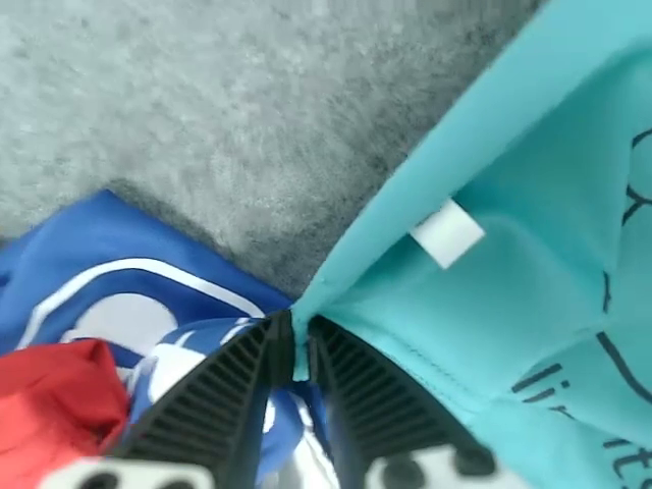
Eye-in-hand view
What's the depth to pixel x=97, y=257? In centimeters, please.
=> Approximately 18.8 cm.
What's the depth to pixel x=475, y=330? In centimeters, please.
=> Approximately 15.5 cm.
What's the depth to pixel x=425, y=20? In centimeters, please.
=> Approximately 17.0 cm.
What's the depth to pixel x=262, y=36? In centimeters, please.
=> Approximately 18.5 cm.
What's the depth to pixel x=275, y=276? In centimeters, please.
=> Approximately 19.3 cm.
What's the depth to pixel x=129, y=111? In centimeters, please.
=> Approximately 20.3 cm.
